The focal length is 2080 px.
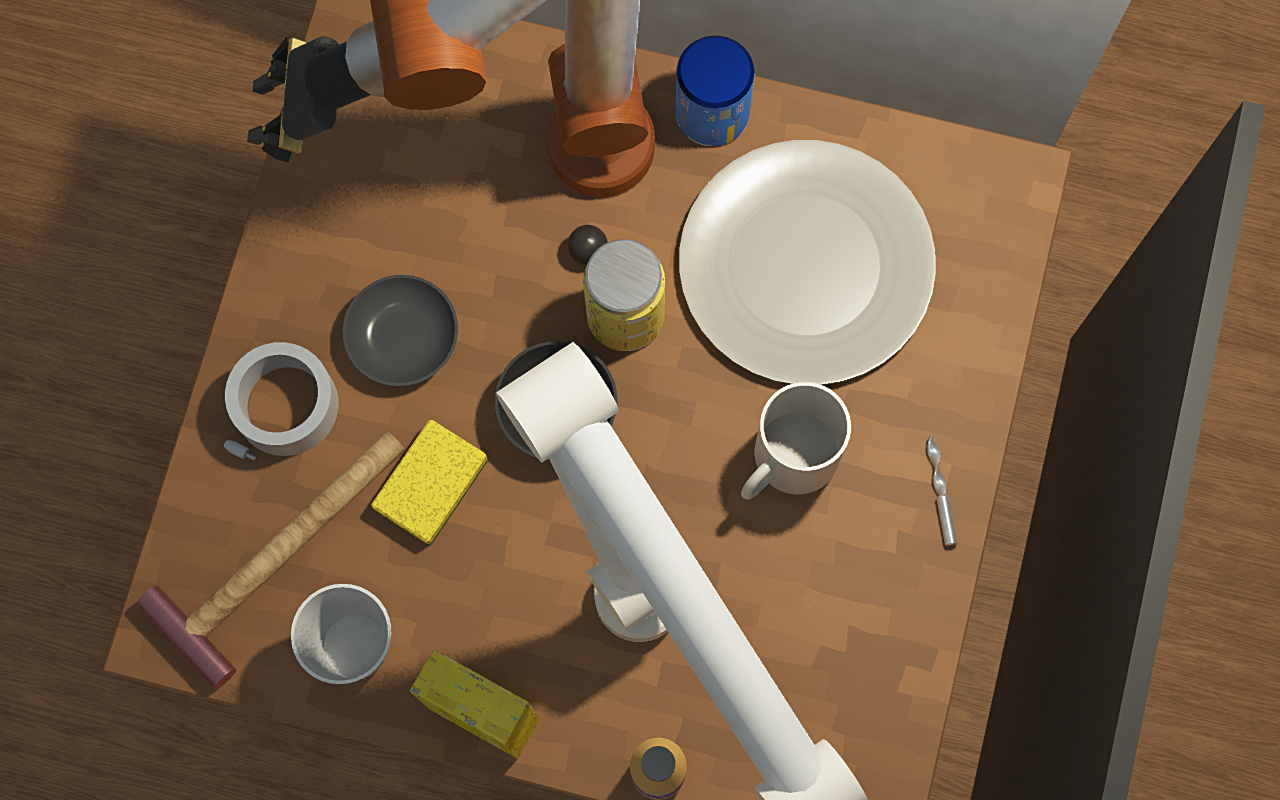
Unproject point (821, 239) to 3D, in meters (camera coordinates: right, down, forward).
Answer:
(0.178, -0.158, 2.044)

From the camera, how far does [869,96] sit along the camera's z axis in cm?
236.3

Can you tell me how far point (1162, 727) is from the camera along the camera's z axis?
255.8cm

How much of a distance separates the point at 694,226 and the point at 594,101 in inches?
8.38

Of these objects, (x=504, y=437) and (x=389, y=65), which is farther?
(x=504, y=437)

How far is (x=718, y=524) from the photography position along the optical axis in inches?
78.02

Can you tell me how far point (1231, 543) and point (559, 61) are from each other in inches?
46.32

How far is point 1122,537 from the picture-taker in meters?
1.949

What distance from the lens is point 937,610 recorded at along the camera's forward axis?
1.960 meters

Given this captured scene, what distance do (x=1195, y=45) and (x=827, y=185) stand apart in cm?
94.4

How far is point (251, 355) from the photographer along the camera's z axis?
1.975 meters

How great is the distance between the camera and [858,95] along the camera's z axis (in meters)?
2.369

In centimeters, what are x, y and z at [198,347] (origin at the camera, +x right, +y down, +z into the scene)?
(-56.9, -6.8, 268.3)

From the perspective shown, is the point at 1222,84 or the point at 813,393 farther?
the point at 1222,84

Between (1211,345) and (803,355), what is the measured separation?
1.273 ft

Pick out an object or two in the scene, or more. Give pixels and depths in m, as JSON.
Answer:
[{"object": "sponge", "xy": [429, 482], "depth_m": 1.968}, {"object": "can", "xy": [714, 90], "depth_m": 1.969}]

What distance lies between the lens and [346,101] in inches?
68.30
